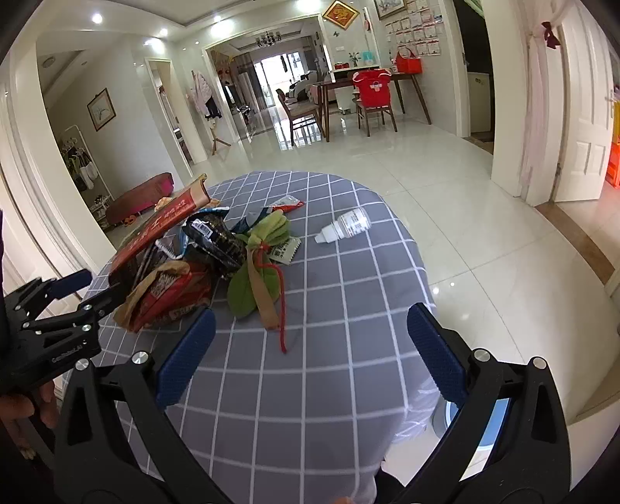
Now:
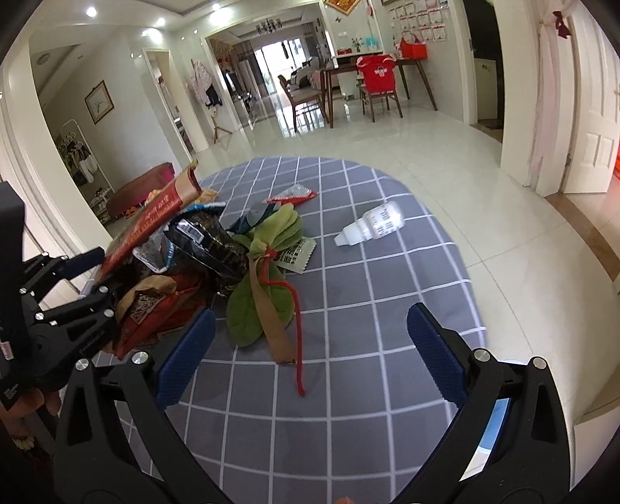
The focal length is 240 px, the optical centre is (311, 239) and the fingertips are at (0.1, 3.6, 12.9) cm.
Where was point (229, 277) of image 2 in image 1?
[231, 264]
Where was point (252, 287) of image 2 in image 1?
[249, 272]
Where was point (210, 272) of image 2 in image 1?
[215, 262]
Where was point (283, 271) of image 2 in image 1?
[273, 262]
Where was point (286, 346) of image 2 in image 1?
[274, 316]
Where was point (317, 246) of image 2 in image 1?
[301, 243]
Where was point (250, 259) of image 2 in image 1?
[247, 250]
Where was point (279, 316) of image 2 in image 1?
[269, 294]
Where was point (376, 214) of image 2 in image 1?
[348, 217]
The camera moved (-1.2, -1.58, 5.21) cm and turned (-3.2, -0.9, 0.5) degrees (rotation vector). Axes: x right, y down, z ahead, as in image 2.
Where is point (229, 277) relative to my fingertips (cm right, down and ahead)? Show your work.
Same point in image 1: (231, 264)
Lens distortion: small
Corrected for the turn = (231, 264) rotated by (3.2, 0.9, -0.5) degrees = (236, 251)
Disparity in y = 251 − 277 = -26 px
Pixels from centre = 251 − 239 = 12 px
Depth = (focal length × move down − pixels from centre × move ahead) / disparity = (240 × (-1.58) − 12 × 5.21) / (-26) = (-379.2 − 62.52) / (-26) = -441.72 / (-26) = 17.0 cm
Right of the camera ≈ -6.1 cm
Down from the camera ≈ 2.8 cm
Offset = (right, down, depth) − fingertips = (-6.1, 2.8, 17.0) − (0.1, 3.6, 12.9) = (-6.2, -0.8, 4.1) cm
Would the fingertips close on that exact spot? no
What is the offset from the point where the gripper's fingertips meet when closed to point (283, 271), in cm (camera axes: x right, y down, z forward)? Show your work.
Same point in image 1: (273, 262)
Lens distortion: small
Corrected for the turn = (273, 262) rotated by (3.2, 0.9, -0.5) degrees = (277, 249)
Disparity in y = 249 − 271 = -22 px
Pixels from centre = 249 − 239 = 10 px
Depth = (focal length × move down − pixels from centre × move ahead) / disparity = (240 × (-1.58) − 10 × 5.21) / (-22) = (-379.2 − 52.1) / (-22) = -431.3 / (-22) = 19.6 cm
Right of the camera = (x − centre x) × depth / focal length = (283 − 311) × 19.6 / 240 = -2.3 cm
Down from the camera = (y − centre y) × depth / focal length = (271 − 239) × 19.6 / 240 = 2.6 cm
Offset = (right, down, depth) − fingertips = (-2.3, 2.6, 19.6) − (0.1, 3.6, 12.9) = (-2.4, -1.0, 6.7) cm
Would the fingertips close on that exact spot? no
